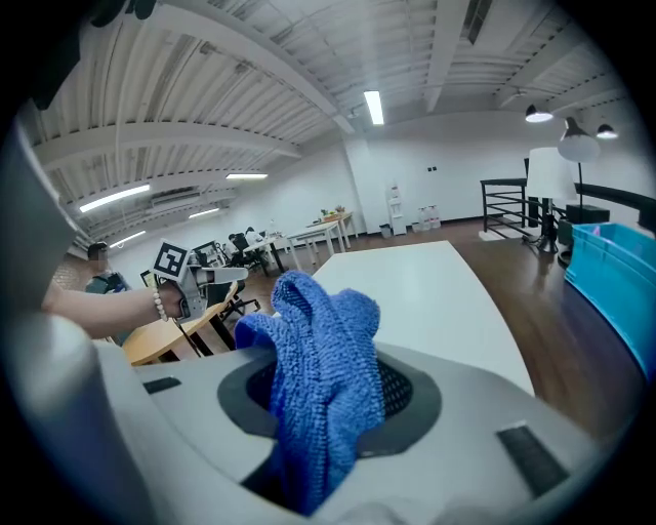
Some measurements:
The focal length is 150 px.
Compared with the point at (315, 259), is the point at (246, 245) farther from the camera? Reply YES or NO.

YES

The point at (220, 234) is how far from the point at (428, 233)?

6.94 metres

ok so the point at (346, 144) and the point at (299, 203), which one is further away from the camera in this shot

the point at (299, 203)

